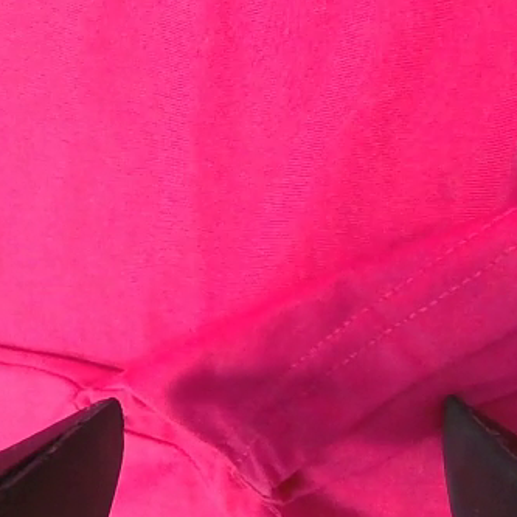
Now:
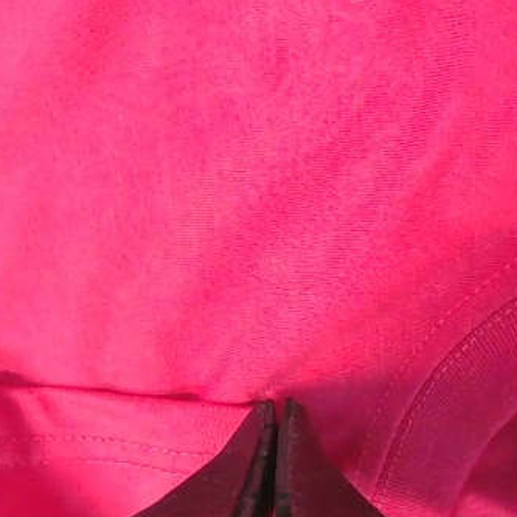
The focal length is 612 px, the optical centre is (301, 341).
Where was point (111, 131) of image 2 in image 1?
out of view
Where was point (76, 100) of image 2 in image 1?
out of view
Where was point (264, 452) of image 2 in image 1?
on the gripper
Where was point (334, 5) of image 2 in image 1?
out of view
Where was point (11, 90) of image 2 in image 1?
out of view
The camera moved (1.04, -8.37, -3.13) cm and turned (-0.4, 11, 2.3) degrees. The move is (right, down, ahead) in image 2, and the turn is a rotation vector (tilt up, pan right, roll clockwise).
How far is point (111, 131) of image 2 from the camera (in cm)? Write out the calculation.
Match in image 1: out of view, so can't triangulate
Depth ~ 13.7 cm
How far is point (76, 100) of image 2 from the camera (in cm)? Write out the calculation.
Match in image 1: out of view, so can't triangulate
Depth ~ 13.6 cm
